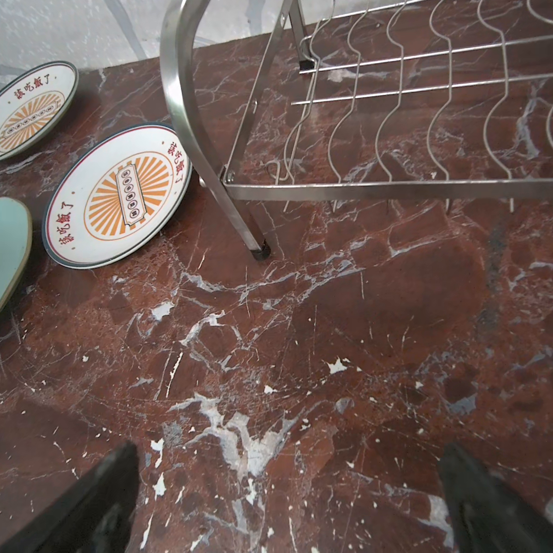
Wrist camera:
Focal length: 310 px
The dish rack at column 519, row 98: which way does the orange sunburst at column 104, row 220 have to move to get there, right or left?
right
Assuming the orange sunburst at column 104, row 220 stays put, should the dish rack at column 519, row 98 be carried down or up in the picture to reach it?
down
